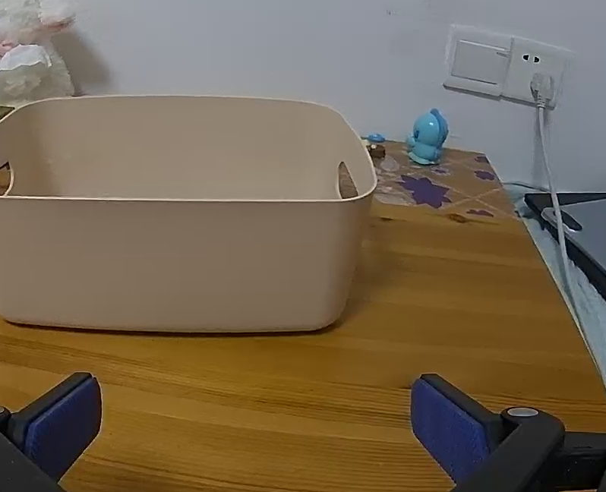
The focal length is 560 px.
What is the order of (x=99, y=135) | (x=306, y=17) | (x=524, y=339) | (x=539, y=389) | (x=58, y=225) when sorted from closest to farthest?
1. (x=58, y=225)
2. (x=539, y=389)
3. (x=524, y=339)
4. (x=99, y=135)
5. (x=306, y=17)

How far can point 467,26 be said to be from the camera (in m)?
0.711

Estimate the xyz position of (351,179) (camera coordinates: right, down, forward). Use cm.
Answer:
(4.1, -5.5, 47.4)

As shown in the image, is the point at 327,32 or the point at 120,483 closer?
the point at 120,483

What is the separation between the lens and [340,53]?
739mm

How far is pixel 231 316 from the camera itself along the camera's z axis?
0.395 meters

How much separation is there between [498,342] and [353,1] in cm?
48.5

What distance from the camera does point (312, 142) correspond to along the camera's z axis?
529 mm

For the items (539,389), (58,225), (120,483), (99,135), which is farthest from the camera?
(99,135)

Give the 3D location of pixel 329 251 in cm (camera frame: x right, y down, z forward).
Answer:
(1.8, 0.4, 37.5)

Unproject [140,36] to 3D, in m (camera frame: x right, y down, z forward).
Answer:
(-0.222, -0.293, 0.730)

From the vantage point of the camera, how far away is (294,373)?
39.2 cm

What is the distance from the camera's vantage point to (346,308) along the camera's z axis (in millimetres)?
460

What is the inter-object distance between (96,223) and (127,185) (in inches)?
8.37

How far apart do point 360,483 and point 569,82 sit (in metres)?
0.670

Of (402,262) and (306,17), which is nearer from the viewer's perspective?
(402,262)

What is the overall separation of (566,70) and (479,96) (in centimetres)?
14.1

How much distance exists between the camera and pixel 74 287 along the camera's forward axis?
365 millimetres

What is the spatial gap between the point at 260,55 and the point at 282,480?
588mm

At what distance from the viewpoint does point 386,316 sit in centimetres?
45.8

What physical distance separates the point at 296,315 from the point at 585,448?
0.325 metres

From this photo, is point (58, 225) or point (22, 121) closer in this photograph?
point (58, 225)

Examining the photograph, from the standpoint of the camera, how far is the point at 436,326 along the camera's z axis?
1.482ft
